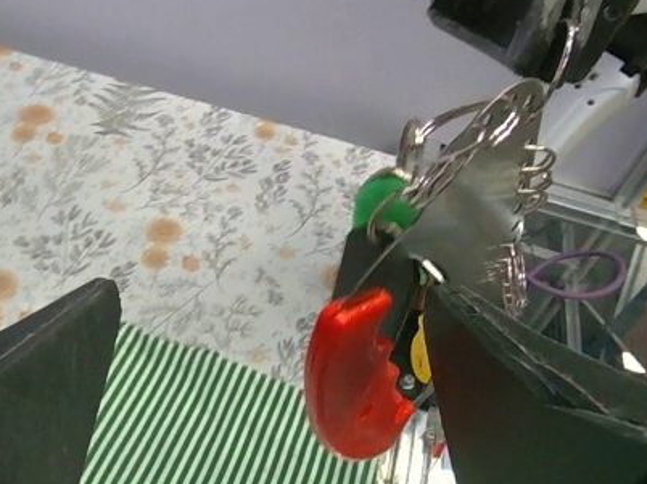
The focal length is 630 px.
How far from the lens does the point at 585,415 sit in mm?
76

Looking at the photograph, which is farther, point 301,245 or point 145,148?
point 145,148

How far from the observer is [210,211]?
73.2 centimetres

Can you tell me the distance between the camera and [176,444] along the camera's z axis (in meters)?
0.53

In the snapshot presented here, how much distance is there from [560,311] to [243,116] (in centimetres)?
47.5

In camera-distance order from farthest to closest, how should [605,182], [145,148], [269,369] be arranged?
[605,182] > [145,148] > [269,369]

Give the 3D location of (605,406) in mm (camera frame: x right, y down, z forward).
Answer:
(35, 20, 79)

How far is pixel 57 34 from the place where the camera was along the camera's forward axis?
899 millimetres

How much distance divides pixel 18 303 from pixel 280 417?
28.3 cm

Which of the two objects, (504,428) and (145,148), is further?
(145,148)

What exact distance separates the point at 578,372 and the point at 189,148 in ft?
2.45

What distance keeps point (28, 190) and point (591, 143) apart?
708 mm

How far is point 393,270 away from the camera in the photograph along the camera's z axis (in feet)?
0.45

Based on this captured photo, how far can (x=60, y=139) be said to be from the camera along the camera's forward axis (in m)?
0.77

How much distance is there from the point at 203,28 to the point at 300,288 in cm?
40.5

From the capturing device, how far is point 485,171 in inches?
5.53

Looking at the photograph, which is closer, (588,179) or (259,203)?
(259,203)

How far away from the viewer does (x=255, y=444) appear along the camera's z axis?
0.55 m

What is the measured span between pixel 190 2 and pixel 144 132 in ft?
0.62

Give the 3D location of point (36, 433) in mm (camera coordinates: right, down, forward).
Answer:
(-45, 30, 95)

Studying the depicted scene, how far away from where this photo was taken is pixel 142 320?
617 millimetres

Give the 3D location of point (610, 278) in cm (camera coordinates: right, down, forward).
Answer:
(34.8, 4.4, 78.2)

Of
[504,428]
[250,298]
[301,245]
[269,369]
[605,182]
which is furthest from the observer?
[605,182]
